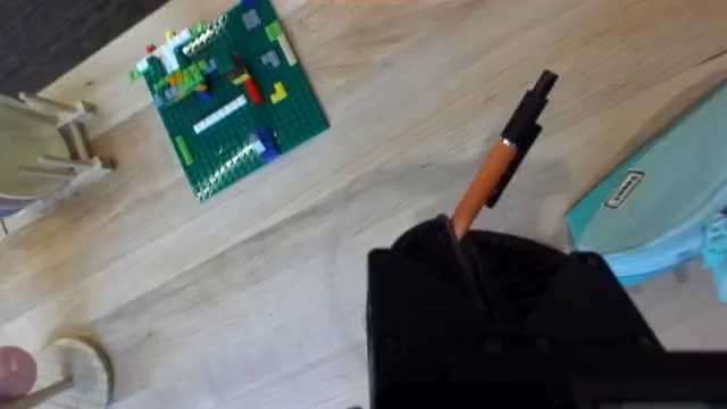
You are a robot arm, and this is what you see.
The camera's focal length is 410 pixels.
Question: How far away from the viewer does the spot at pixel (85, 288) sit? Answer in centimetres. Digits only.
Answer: 46.5

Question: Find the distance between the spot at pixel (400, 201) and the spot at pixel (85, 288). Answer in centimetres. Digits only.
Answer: 36.7

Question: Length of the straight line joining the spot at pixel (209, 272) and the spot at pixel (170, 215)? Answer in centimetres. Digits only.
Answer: 7.6

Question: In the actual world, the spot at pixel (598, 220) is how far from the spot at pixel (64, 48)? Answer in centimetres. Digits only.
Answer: 165.1

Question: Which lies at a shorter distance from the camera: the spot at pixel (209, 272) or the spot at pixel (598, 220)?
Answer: spot at pixel (598, 220)

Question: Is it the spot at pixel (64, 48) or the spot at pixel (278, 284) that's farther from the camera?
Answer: spot at pixel (64, 48)

